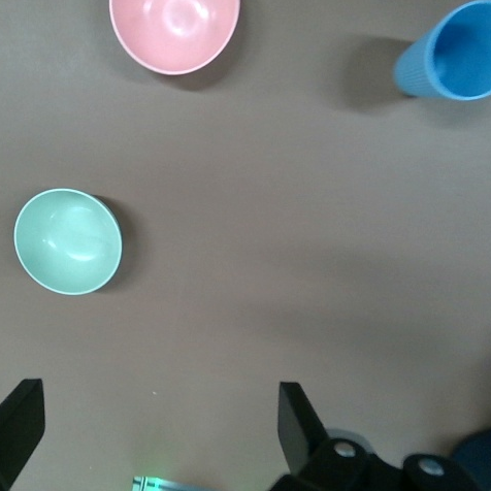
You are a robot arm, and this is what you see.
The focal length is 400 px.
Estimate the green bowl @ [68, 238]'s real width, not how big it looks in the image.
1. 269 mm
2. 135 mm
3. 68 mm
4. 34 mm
2
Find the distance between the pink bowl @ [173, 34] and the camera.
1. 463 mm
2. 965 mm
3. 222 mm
1
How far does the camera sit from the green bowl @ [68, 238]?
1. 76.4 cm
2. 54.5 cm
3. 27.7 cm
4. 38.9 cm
2
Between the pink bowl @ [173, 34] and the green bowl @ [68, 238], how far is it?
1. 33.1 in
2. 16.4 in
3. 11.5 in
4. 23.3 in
3
